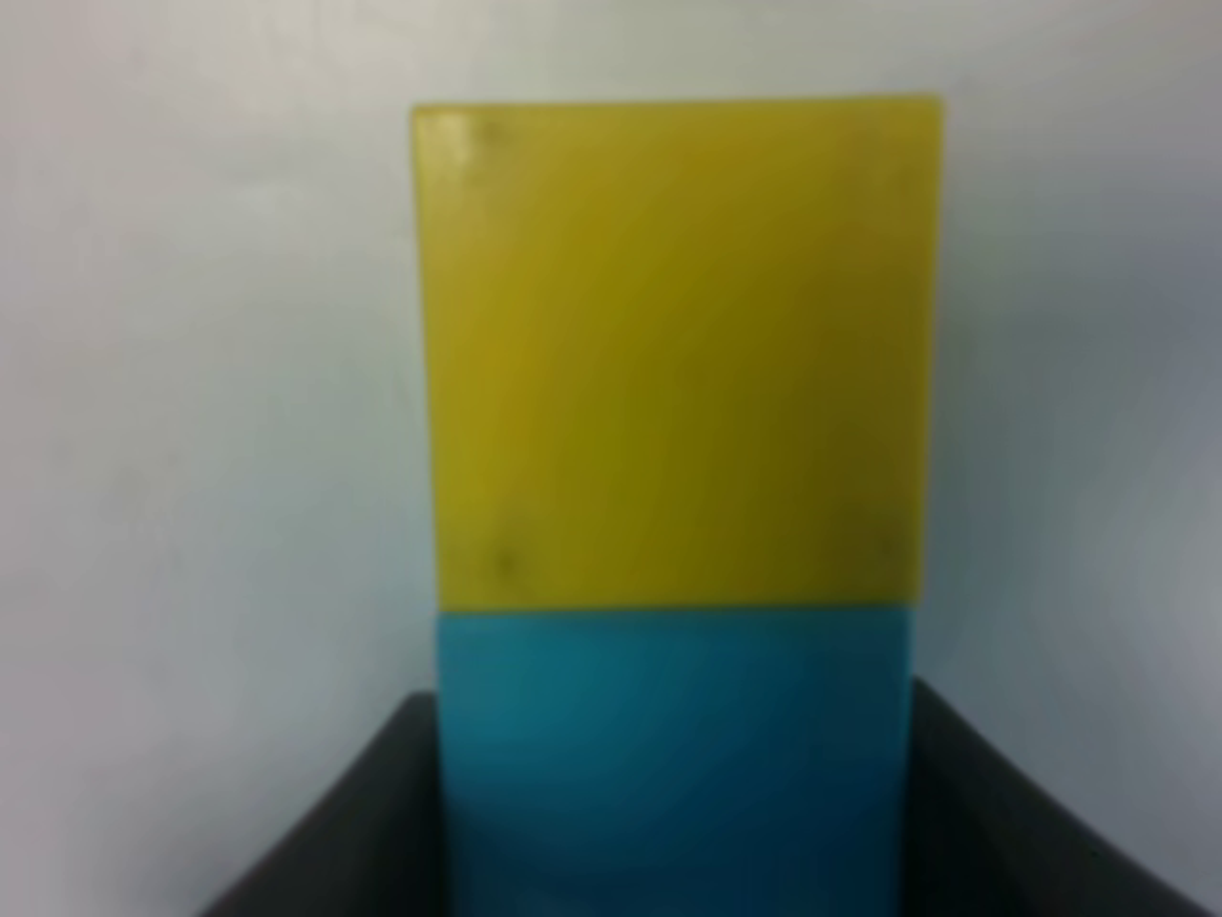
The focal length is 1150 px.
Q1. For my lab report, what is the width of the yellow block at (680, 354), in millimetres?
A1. 42 mm

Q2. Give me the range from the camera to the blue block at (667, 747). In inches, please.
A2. Estimated at 4.1 in.

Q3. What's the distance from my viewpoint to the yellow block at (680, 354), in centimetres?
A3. Around 9.7 cm.

